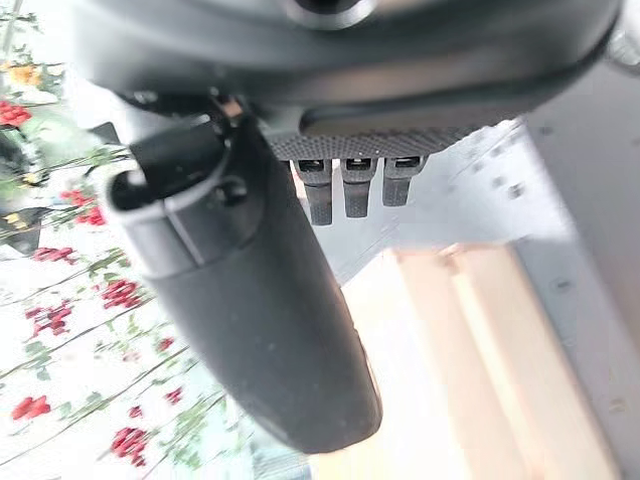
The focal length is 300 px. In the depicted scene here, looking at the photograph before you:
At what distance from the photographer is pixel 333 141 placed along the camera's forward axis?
0.243 ft

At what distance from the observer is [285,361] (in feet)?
0.23

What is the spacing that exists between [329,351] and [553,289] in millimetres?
291

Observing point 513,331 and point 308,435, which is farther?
point 513,331

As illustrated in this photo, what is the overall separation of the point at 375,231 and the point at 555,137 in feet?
0.96

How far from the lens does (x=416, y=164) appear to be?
0.13 meters

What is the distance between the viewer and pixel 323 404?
8.1cm

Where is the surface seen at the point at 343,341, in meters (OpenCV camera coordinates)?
(0.006, 0.028, 0.081)

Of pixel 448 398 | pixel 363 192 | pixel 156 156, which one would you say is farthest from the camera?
pixel 448 398

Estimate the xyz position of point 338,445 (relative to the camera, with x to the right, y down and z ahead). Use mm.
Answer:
(6, 63, 90)

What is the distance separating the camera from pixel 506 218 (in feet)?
1.04

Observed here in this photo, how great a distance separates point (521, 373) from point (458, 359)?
0.06m

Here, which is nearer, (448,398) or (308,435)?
(308,435)

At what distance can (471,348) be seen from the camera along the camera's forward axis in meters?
0.26

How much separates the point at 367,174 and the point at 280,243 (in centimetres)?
9.6

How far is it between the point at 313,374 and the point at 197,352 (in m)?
0.03

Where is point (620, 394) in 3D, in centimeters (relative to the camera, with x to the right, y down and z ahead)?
(23.6, 12.2, 23.0)

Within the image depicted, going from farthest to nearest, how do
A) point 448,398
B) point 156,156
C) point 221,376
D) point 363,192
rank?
point 448,398 → point 363,192 → point 221,376 → point 156,156

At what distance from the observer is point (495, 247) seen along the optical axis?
31.8 cm

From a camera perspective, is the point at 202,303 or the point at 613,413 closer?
the point at 202,303

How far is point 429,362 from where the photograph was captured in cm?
24.2

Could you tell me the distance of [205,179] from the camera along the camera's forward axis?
2.03 inches

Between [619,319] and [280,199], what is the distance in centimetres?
32.0
